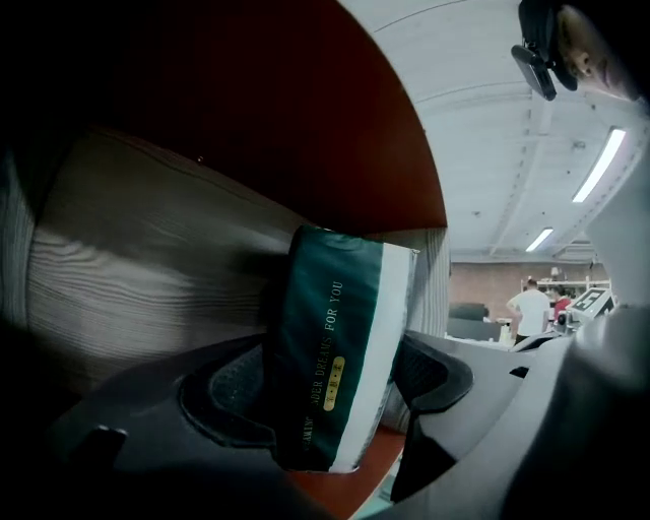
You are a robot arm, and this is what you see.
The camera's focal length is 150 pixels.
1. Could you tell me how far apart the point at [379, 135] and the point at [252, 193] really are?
Roughly 5 inches in a straight line.
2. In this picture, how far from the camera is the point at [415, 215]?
I'd estimate 5 inches.
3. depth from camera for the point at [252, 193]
It's 5 inches away.
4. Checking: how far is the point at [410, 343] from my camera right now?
Approximately 3 inches.
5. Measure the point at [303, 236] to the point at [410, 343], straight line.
My estimate is 4 inches.
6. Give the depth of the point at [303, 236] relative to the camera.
It's roughly 4 inches from the lens.
